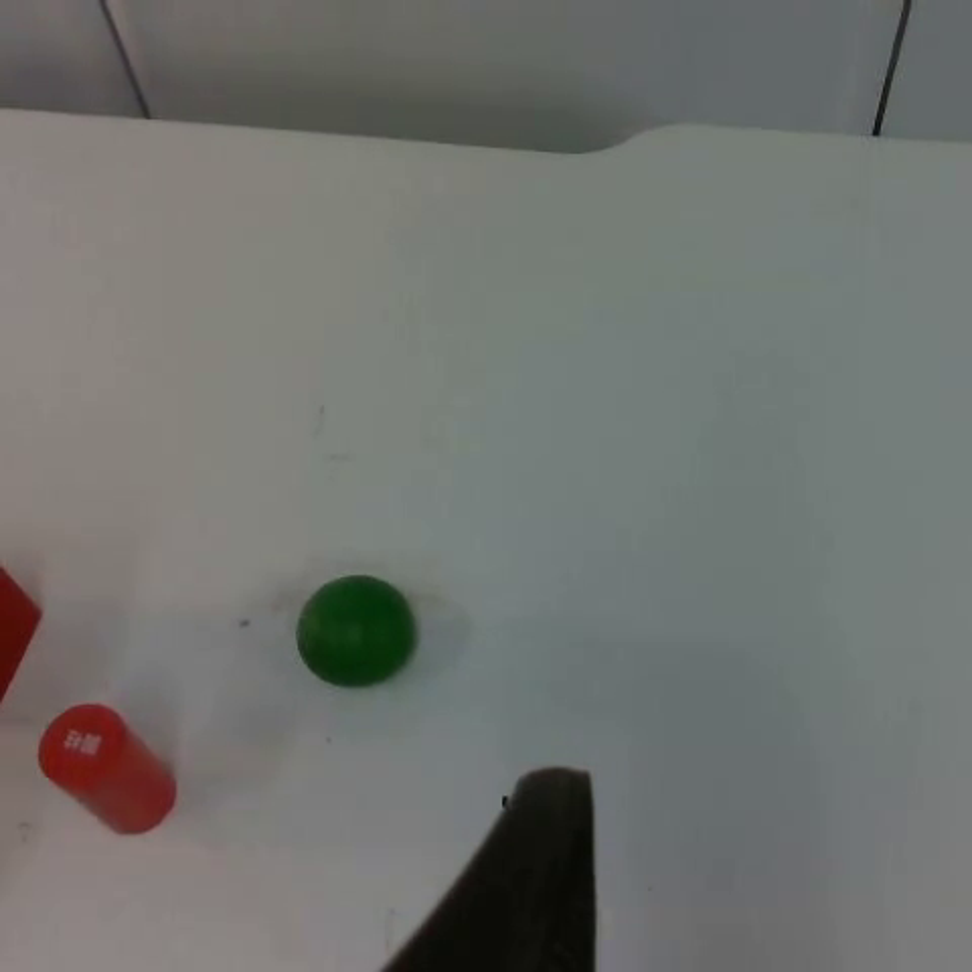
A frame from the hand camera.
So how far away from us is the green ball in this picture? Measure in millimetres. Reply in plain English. Maybe 463 mm.
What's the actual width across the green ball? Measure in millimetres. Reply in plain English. roughly 45 mm
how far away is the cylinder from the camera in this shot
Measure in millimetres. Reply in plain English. I'd estimate 410 mm.
